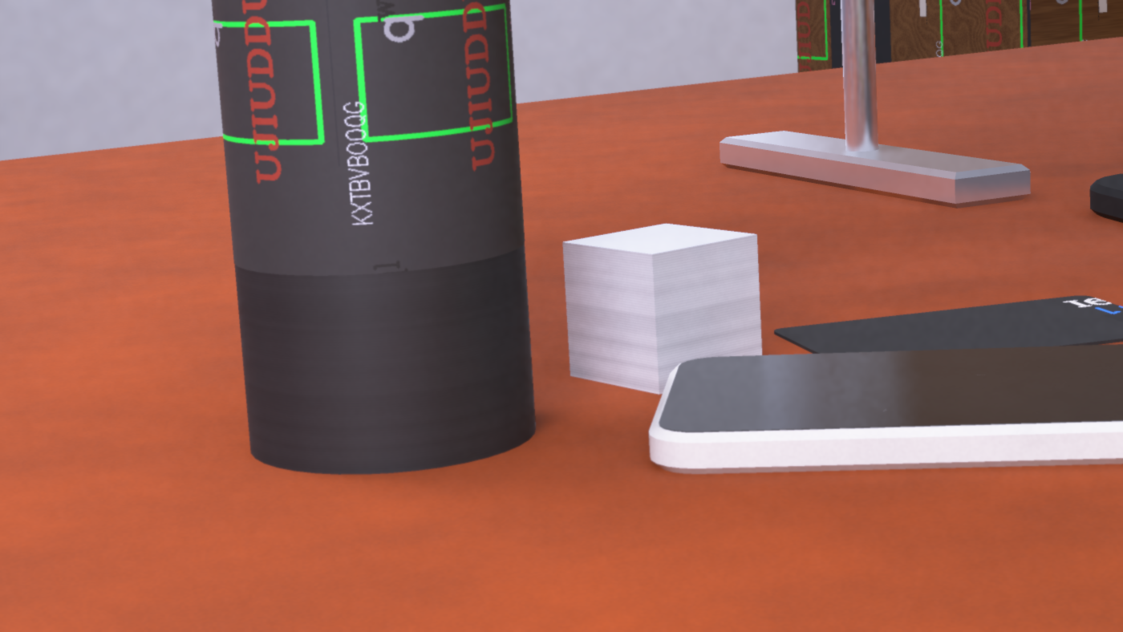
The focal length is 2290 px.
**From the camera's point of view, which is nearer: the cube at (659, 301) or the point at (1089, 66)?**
Looking at the cube at (659, 301) and the point at (1089, 66), the camera sits closer to the cube at (659, 301).

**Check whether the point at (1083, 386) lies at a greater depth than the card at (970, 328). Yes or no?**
no

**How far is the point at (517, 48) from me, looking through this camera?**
Looking through the camera, the point at (517, 48) is about 3113 mm away.

